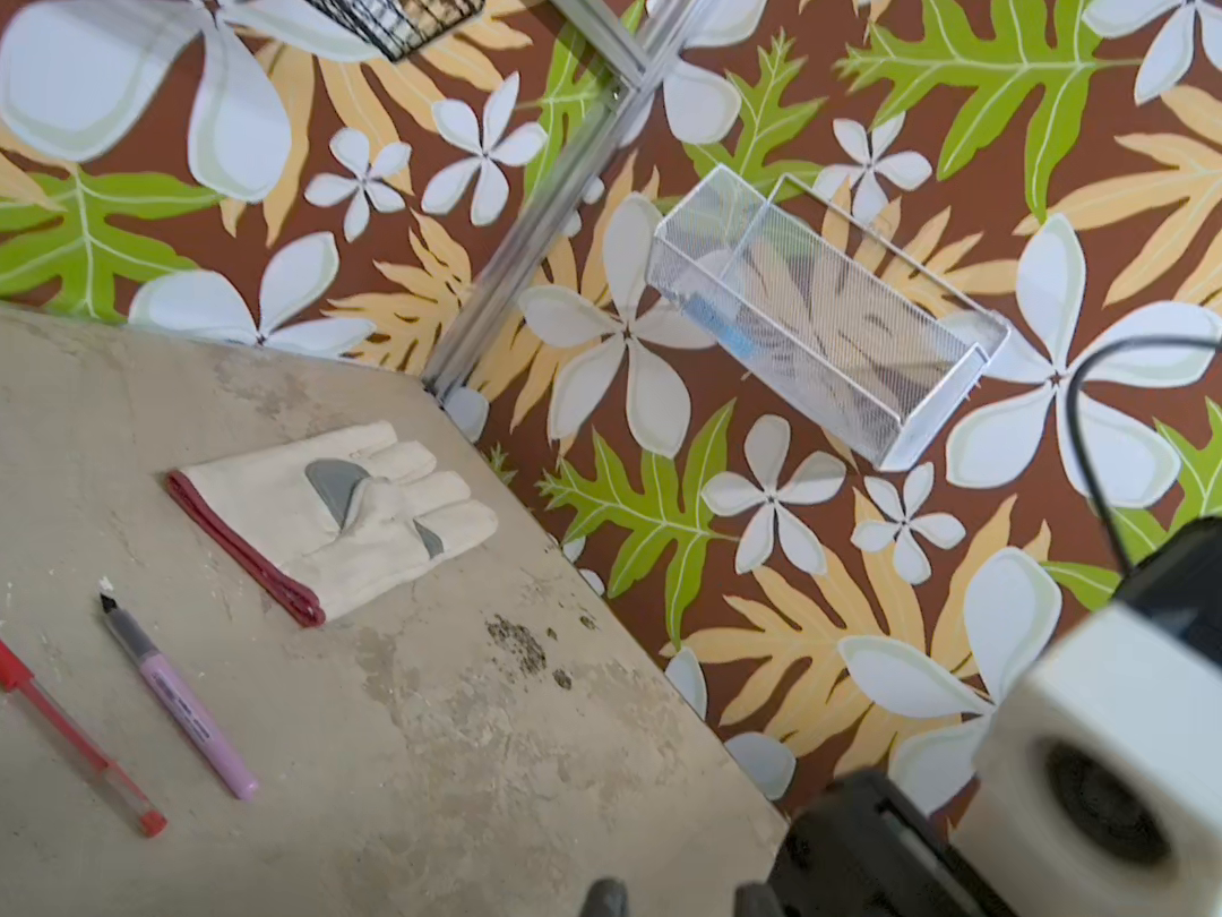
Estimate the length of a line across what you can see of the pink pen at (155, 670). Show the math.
Physical size: about 12.2 cm
Endpoints: (100, 597), (251, 795)
Size in the image = sqrt((251 - 100)^2 + (795 - 597)^2) = 249 px
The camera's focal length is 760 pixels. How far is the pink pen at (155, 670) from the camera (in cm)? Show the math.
Depth = focal length * physical size / size in the image = 760 * 12.2 / 249 = 37.2 cm
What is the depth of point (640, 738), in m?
0.615
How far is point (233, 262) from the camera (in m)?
0.625
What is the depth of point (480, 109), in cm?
69.7
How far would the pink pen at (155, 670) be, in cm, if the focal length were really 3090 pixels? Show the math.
Depth = focal length * physical size / size in the image = 3090 * 12.2 / 249 = 151.4 cm
